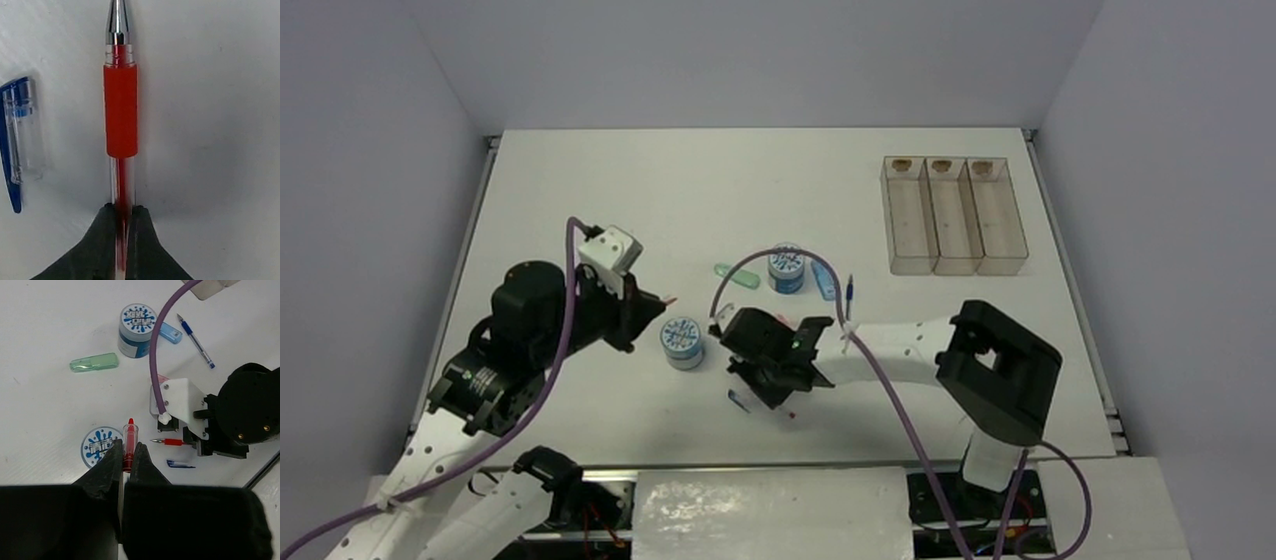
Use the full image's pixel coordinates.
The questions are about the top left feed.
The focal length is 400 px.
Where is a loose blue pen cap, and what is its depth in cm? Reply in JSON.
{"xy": [18, 138], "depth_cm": 13.6}
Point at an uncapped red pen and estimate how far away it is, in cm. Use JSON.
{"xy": [120, 112], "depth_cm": 12.3}
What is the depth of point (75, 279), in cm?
8.1
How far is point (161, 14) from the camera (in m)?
0.118
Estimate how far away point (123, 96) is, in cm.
12.1
